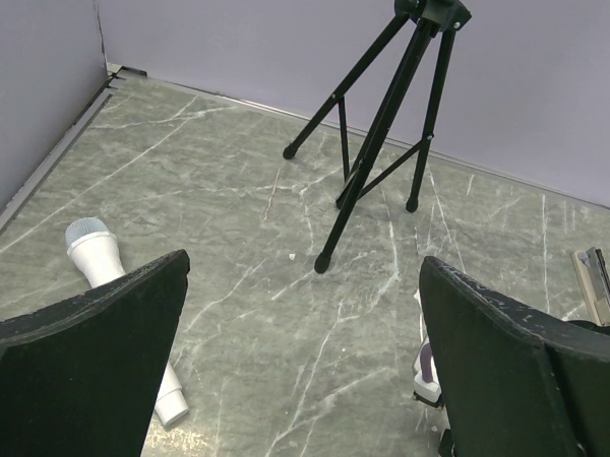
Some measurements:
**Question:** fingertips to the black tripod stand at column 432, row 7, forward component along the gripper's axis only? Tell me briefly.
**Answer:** 28.6 centimetres.

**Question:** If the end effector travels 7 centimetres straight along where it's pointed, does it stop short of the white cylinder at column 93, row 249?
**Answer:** Yes.

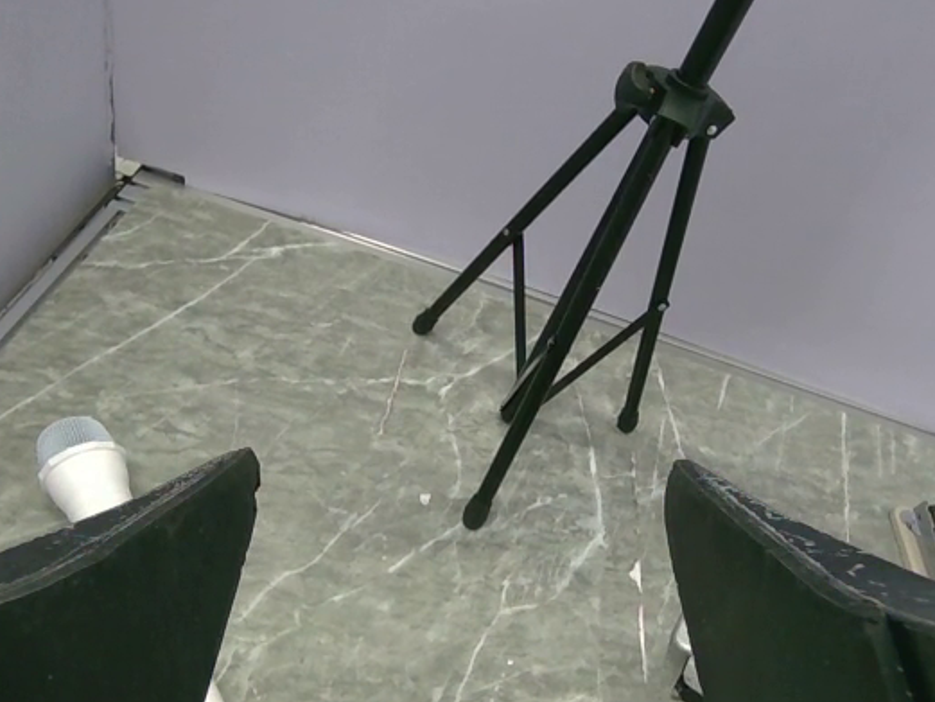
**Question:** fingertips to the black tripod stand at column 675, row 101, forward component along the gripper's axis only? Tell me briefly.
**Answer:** 29.3 centimetres.

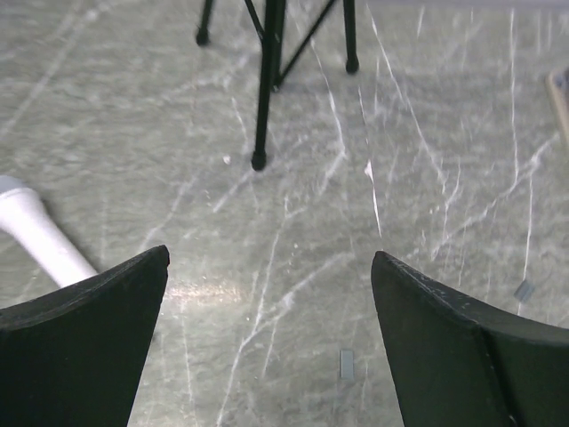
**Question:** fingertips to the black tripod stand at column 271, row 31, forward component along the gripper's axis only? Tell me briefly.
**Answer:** 22.3 centimetres.

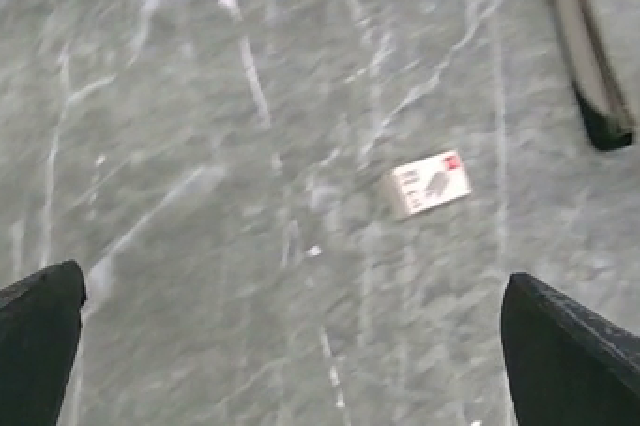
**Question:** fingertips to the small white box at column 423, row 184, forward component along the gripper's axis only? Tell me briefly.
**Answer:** 21.9 centimetres.

